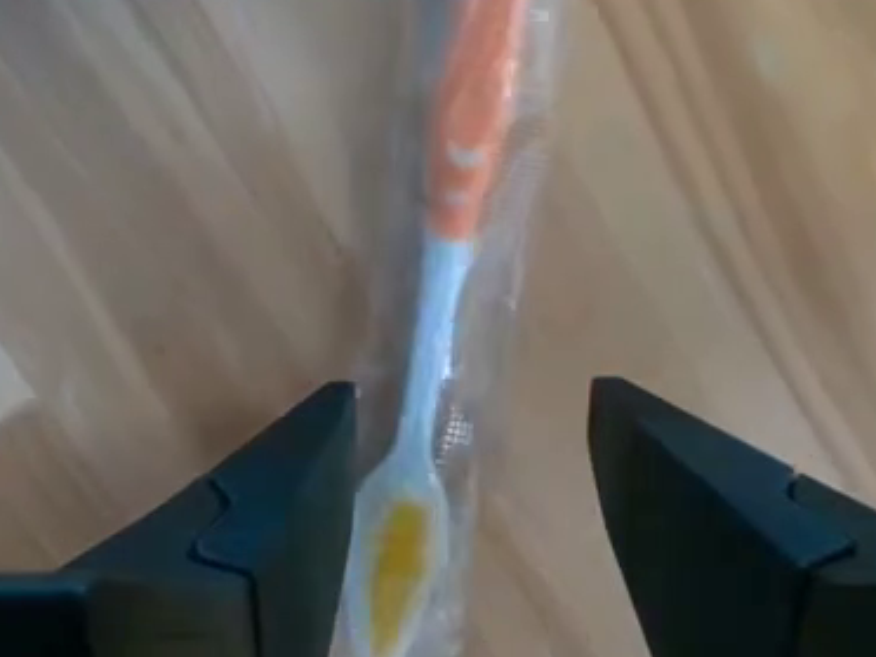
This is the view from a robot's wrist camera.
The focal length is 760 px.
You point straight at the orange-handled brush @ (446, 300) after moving 0.6 cm left and 1.4 cm up.
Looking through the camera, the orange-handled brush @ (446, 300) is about 10.9 cm away.
